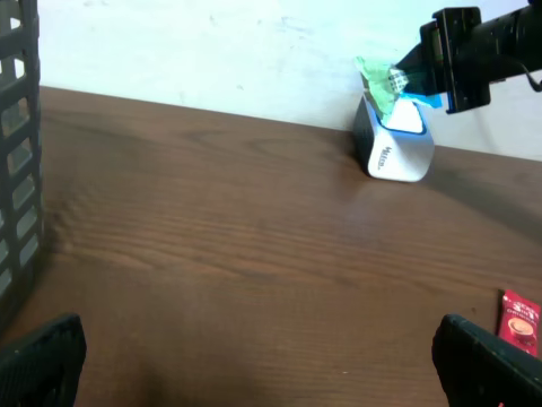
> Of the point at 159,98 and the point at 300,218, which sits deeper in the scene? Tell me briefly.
The point at 159,98, it's more distant.
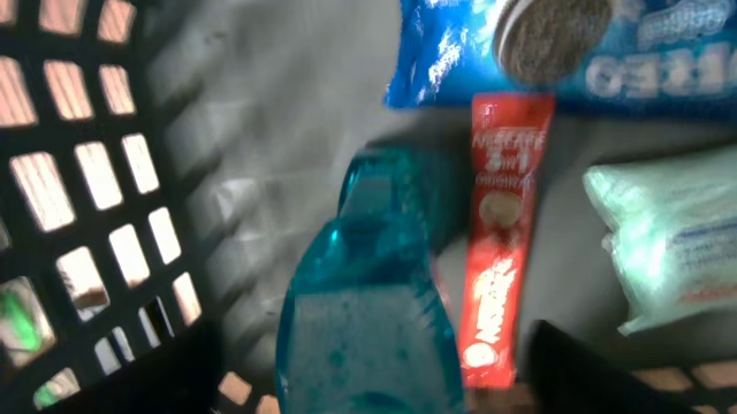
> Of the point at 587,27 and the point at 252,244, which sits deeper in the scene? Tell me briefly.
The point at 252,244, it's more distant.
